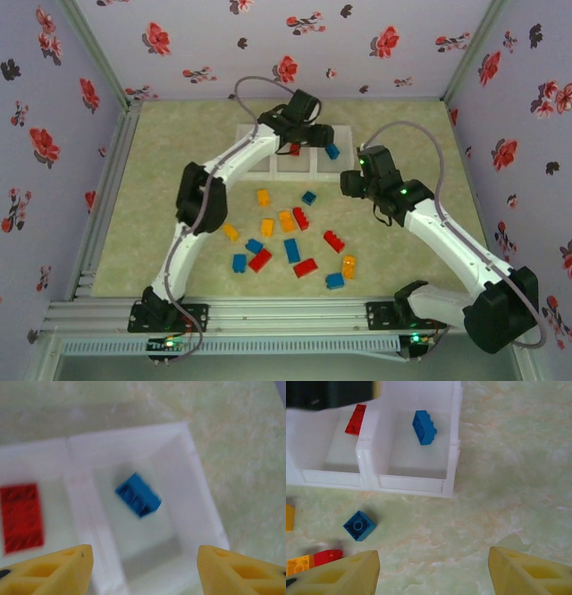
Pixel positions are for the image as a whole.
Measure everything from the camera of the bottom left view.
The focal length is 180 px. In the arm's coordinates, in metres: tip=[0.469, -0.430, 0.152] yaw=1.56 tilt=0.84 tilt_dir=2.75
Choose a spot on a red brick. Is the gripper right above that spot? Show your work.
Red brick: pixel (21, 516)
Spot straight below the gripper: (104, 536)
Offset right in the image ≈ -0.083 m
Offset up in the image ≈ 0.018 m
Image right, in the arm's axes = (cos(yaw), sin(yaw)) = (cos(1.56), sin(1.56)) = (0.011, 1.000)
Image up, in the arm's axes = (-sin(yaw), cos(yaw)) = (-1.000, 0.011)
Move = offset right × image right + offset up × image up = -0.083 × (0.011, 1.000) + 0.018 × (-1.000, 0.011) = (-0.019, -0.083) m
Goal = tip + move = (0.469, -0.430) + (-0.019, -0.083) = (0.450, -0.513) m
Distance to move = √((-0.019)² + (-0.083)²) = 0.085 m
Lined up (within 0.02 m)? 0.085 ≥ 0.02, so no
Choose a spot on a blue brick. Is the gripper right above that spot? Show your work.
Blue brick: pixel (137, 495)
Spot straight below the gripper: (104, 536)
Offset right in the image ≈ 0.029 m
Offset up in the image ≈ 0.047 m
Image right, in the arm's axes = (cos(yaw), sin(yaw)) = (cos(1.56), sin(1.56)) = (0.011, 1.000)
Image up, in the arm's axes = (-sin(yaw), cos(yaw)) = (-1.000, 0.011)
Move = offset right × image right + offset up × image up = 0.029 × (0.011, 1.000) + 0.047 × (-1.000, 0.011) = (-0.047, 0.030) m
Goal = tip + move = (0.469, -0.430) + (-0.047, 0.030) = (0.422, -0.400) m
Distance to move = √((-0.047)² + 0.030²) = 0.056 m
Lined up (within 0.02 m)? 0.056 ≥ 0.02, so no
